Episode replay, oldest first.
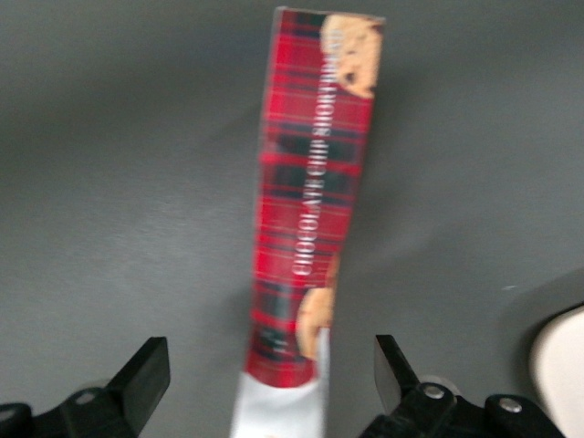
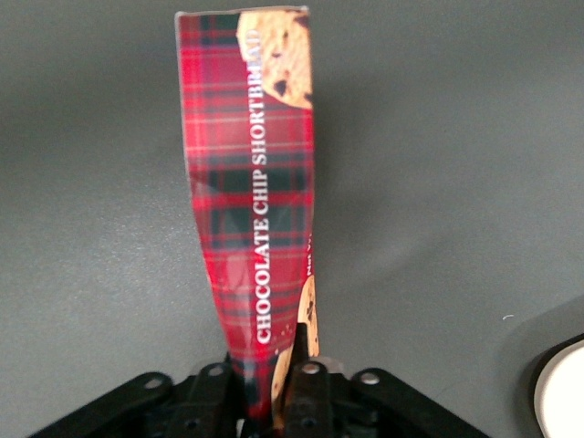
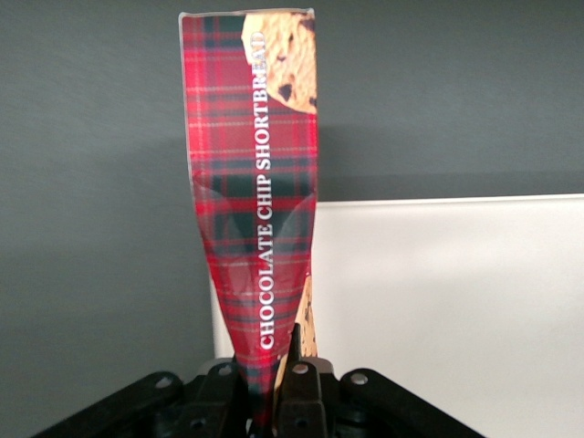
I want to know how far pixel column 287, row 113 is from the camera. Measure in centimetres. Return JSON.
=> {"estimate_cm": 10.4}
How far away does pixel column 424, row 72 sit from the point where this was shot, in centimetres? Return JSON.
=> {"estimate_cm": 28.4}
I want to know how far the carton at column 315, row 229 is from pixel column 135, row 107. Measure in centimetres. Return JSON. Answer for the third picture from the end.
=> {"estimate_cm": 15.2}
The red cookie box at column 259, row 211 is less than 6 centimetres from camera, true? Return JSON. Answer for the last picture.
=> {"estimate": false}
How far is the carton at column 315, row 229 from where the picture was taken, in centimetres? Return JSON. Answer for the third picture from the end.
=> {"estimate_cm": 15.0}
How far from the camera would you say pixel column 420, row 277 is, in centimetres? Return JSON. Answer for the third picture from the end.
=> {"estimate_cm": 23.3}
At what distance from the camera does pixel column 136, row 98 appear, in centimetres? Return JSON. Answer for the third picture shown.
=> {"estimate_cm": 26.9}
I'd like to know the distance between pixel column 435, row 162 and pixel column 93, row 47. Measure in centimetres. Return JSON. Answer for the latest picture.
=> {"estimate_cm": 28.1}
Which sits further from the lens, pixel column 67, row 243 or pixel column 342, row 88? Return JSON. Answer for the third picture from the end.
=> {"estimate": "pixel column 67, row 243"}
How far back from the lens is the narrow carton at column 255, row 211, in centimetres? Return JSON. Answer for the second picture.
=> {"estimate_cm": 10.0}
